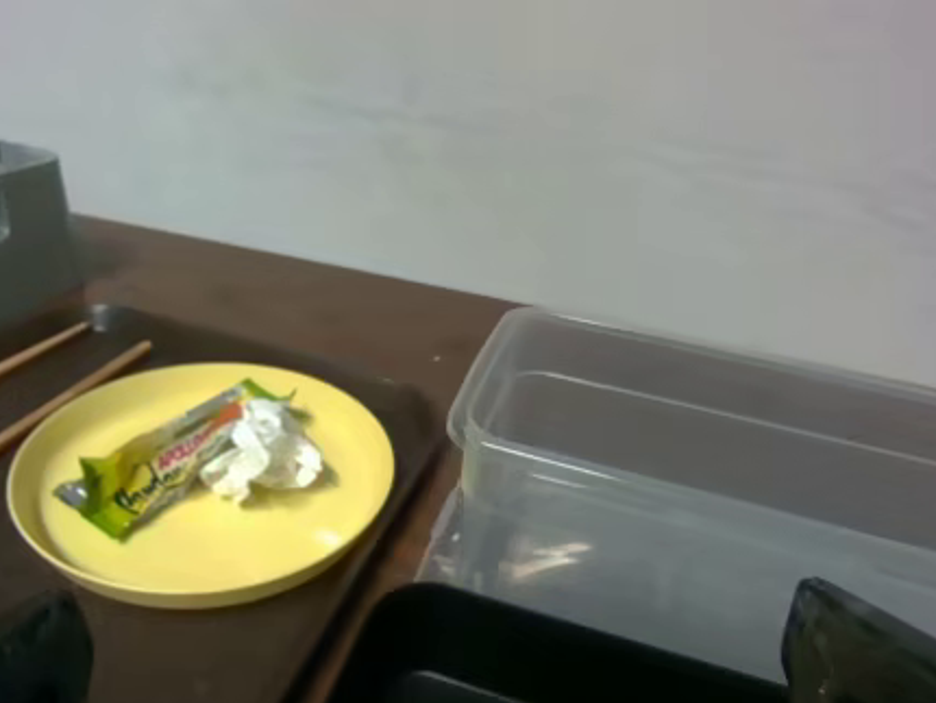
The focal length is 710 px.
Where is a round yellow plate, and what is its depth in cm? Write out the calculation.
Pixel: (223, 553)
Edges: (9, 485), (390, 485)
Apparent size = 390 - 9 = 381 px
True size ≈ 18.3 cm
Depth = focal length × true size / apparent size = 710 × 18.3 / 381 = 34.1 cm
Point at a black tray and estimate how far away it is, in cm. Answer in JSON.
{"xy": [488, 693], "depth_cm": 28.0}
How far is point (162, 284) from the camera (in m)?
0.59
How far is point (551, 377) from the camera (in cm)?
36.6
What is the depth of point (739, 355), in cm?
34.0
